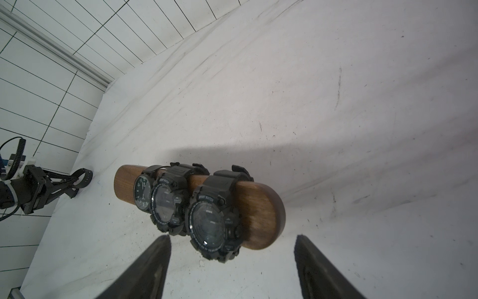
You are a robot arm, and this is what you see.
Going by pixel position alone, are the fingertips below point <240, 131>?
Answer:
Yes.
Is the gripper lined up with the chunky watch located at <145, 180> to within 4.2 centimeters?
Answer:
No.
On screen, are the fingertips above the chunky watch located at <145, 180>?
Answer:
No.
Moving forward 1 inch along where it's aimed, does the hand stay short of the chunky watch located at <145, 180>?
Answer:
Yes.
